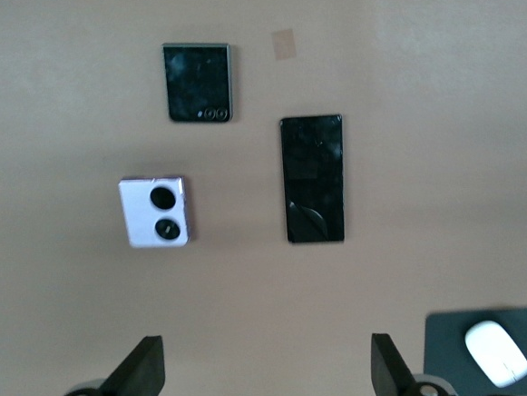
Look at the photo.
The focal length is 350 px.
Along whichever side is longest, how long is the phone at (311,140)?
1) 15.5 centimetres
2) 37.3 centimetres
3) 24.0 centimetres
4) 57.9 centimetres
1) 15.5 centimetres

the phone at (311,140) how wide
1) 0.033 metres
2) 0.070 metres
2) 0.070 metres

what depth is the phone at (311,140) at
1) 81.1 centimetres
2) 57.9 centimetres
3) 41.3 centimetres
3) 41.3 centimetres

